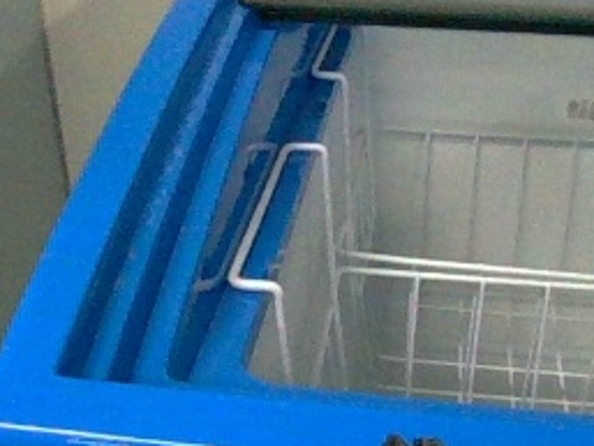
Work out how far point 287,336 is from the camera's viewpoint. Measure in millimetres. 392 mm
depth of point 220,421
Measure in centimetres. 25.2 cm
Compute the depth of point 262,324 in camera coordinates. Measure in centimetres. 35.1 cm
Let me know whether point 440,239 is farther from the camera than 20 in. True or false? true
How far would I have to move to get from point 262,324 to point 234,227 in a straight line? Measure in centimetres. 5.3 cm
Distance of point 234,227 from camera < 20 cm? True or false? false
